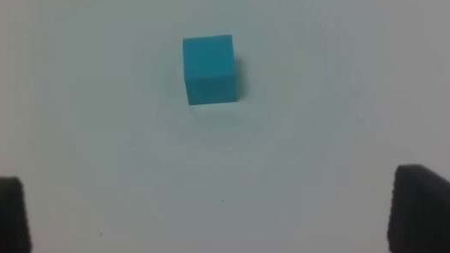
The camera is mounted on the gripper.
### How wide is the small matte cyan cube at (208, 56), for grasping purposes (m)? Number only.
0.040

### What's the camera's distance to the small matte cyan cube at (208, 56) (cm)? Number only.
41.5

